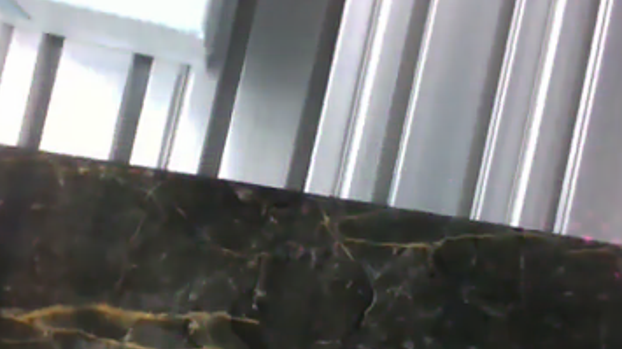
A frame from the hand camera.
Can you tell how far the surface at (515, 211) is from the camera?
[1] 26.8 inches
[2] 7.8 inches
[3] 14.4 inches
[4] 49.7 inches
[3] 14.4 inches
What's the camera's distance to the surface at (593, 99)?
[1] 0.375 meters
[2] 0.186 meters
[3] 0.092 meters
[1] 0.375 meters
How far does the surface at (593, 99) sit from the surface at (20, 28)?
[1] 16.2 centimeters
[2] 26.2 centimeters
[2] 26.2 centimeters
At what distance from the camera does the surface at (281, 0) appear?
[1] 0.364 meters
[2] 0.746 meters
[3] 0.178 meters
[1] 0.364 meters
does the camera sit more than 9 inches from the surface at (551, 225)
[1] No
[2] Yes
[2] Yes
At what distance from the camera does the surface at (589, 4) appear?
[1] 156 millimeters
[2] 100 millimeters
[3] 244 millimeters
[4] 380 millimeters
[4] 380 millimeters
